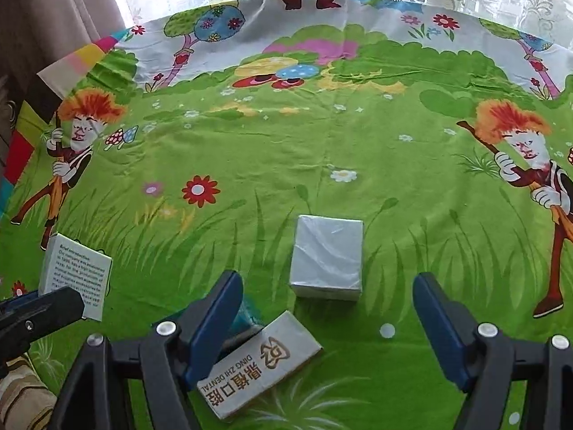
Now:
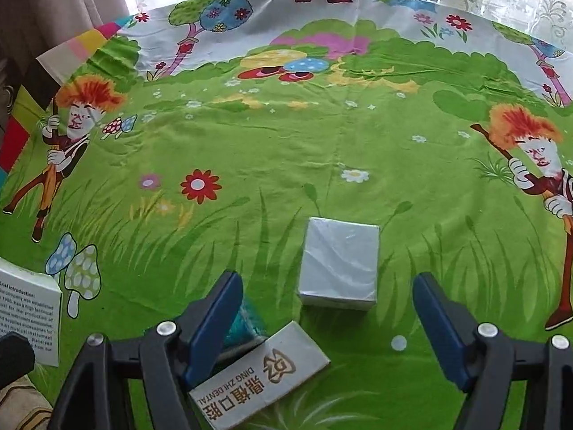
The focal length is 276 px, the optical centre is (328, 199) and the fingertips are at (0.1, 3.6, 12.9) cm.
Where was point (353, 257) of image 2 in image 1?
[339, 250]
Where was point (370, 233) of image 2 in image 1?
[355, 227]
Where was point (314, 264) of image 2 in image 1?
[304, 258]
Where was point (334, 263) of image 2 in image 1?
[322, 256]
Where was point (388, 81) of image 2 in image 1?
[376, 83]
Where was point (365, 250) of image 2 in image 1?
[351, 243]
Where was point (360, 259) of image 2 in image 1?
[346, 252]
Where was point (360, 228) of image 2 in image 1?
[345, 223]
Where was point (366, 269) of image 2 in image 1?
[352, 260]
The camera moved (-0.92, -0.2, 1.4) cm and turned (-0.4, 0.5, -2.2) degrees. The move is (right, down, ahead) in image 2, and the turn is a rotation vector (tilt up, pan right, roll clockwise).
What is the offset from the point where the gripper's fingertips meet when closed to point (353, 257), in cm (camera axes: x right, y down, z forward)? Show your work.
In image 1: (339, 250)
Lens distortion: small
With the camera's turn undone = (339, 250) rotated by (0.4, -0.5, 2.2) degrees = (335, 248)
Shift in x = 335 - 353 = -18 px
Pixels from centre = 335 - 328 = 7 px
Depth = (focal length × move right - pixels from centre × move ahead) / shift = (276 × (-0.92) - 7 × 1.4) / (-18) = (-253.92 - 9.8) / (-18) = -263.72 / (-18) = 14.7 cm
Right of the camera = (x - centre x) × depth / focal length = (353 - 328) × 14.7 / 276 = 1.3 cm
Down from the camera = (y - centre y) × depth / focal length = (257 - 199) × 14.7 / 276 = 3.1 cm
Offset = (right, down, depth) - fingertips = (1.3, 3.1, 14.7) - (0.1, 3.6, 12.9) = (1.2, -0.5, 1.8) cm
Between the fingers? no
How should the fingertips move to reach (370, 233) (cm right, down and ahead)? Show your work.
In image 1: (355, 227)
Lens distortion: small
With the camera's turn undone = (355, 227) rotated by (0.4, -0.5, 2.2) degrees = (351, 226)
Shift in x = 351 - 370 = -19 px
Pixels from centre = 351 - 328 = 23 px
Depth = (focal length × move right - pixels from centre × move ahead) / shift = (276 × (-0.92) - 23 × 1.4) / (-19) = (-253.92 - 32.2) / (-19) = -286.12 / (-19) = 15.1 cm
Right of the camera = (x - centre x) × depth / focal length = (370 - 328) × 15.1 / 276 = 2.3 cm
Down from the camera = (y - centre y) × depth / focal length = (233 - 199) × 15.1 / 276 = 1.9 cm
Offset = (right, down, depth) - fingertips = (2.3, 1.9, 15.1) - (0.1, 3.6, 12.9) = (2.2, -1.7, 2.2) cm
Between the fingers? no
